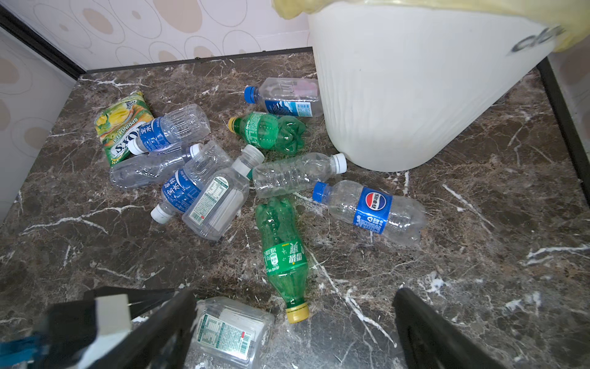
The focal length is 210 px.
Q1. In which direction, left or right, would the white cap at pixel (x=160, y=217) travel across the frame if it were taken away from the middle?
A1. left

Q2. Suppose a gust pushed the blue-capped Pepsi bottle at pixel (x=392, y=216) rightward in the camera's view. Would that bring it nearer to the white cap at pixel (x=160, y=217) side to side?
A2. no

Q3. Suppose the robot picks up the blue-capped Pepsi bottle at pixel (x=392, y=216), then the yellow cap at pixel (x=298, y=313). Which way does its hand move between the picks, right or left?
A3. left

